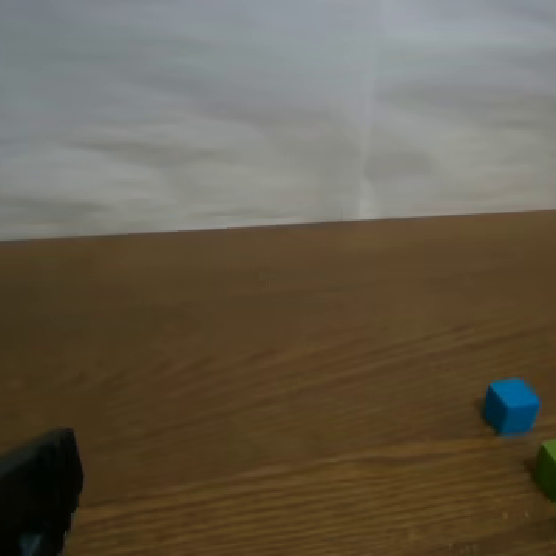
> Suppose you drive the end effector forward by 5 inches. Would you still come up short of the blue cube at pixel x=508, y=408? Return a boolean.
true
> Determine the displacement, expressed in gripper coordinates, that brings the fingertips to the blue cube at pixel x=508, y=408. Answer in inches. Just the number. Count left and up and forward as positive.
(-4.7, -6.2, 8.1)
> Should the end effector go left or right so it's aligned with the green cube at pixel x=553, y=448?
right
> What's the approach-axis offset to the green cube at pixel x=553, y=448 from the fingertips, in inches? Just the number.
6.7
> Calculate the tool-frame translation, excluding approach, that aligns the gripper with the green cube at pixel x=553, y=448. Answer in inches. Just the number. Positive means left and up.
(-5.5, -6.3)
